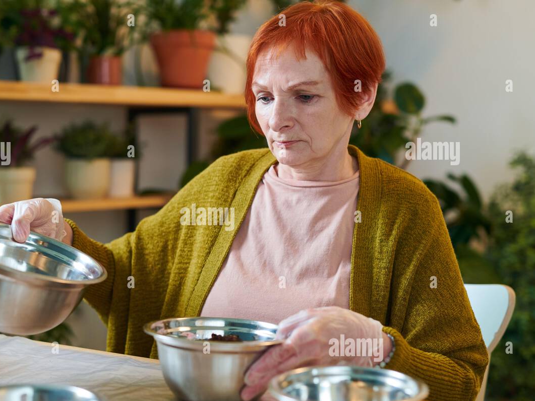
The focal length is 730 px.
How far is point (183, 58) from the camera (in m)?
2.943
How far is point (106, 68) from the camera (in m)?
2.785
